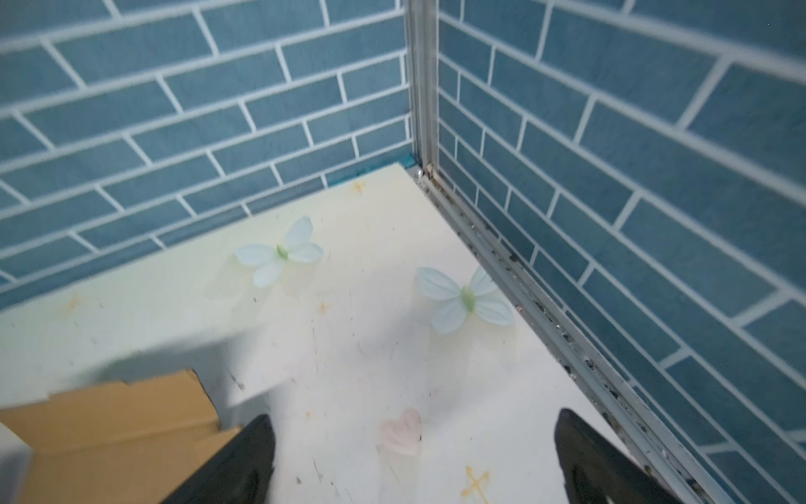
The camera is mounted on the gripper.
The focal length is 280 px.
Input: If the gripper's fingertips are the origin and the axes are the camera's (x right, y down, z forward), what are the pink heart's coordinates in millimeters?
Output: -6, 85, 150
Input: Suppose the camera sits at the origin with axes x right, y down, z forward. Where, in millimeters, is the yellow cross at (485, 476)?
Output: 59, 156, 222
